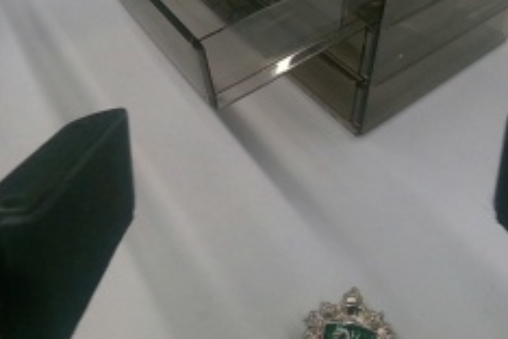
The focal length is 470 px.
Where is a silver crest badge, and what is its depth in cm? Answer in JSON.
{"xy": [350, 333], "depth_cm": 16.8}
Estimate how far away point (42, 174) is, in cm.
6.8
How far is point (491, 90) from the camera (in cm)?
27.1
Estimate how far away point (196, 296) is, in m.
0.191
